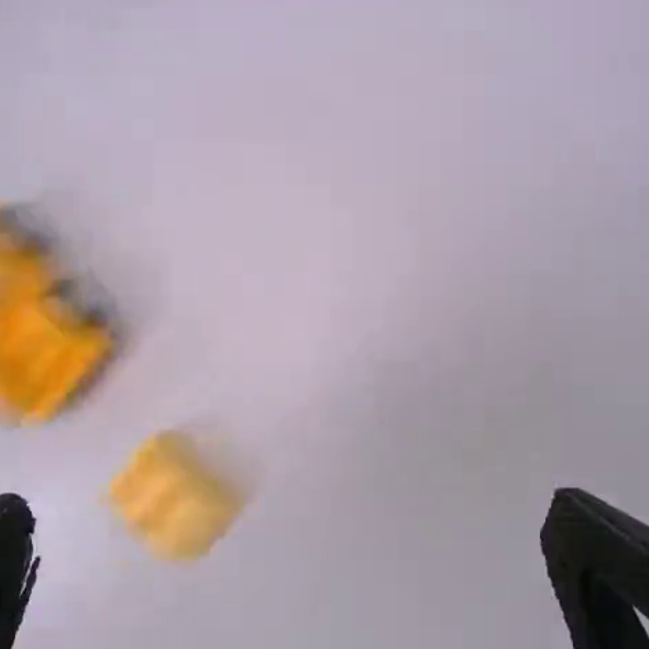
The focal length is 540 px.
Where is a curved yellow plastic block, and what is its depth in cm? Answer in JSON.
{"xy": [177, 504], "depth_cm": 21.9}
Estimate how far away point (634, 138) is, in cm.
19.2
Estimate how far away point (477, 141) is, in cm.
20.6
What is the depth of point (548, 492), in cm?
20.1
